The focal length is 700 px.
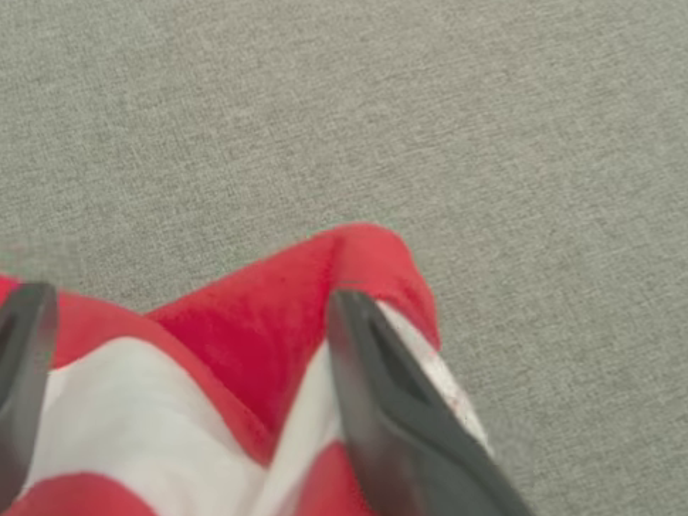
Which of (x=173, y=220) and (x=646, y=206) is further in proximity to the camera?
(x=646, y=206)

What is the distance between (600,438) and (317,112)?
14.9 centimetres

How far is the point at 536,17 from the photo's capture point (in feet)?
1.048

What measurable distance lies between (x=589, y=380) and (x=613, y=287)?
1.44 inches

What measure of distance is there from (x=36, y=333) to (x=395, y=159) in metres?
0.199

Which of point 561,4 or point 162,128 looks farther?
point 561,4

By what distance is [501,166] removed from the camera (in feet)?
0.919

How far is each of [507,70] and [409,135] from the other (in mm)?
55

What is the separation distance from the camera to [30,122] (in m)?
0.248

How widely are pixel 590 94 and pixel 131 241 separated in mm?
191

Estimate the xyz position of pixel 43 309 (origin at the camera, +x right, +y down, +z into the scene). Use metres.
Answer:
(-0.042, 0.007, 0.091)

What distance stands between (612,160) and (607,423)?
10.2 centimetres

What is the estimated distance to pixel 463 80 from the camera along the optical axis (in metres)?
0.296

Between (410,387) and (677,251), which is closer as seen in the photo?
(410,387)

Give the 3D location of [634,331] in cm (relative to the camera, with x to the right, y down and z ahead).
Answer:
(9.5, 2.5, 26.2)

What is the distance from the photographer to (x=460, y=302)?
252 millimetres

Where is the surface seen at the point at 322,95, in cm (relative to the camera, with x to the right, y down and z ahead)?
(-0.9, -6.4, 27.9)

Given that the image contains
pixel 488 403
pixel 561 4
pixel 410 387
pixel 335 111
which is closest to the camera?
pixel 410 387

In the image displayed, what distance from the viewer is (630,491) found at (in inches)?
9.44

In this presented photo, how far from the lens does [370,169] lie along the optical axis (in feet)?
0.878

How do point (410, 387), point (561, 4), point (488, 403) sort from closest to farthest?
point (410, 387)
point (488, 403)
point (561, 4)

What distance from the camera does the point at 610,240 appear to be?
0.904 feet

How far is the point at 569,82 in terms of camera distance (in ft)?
1.002
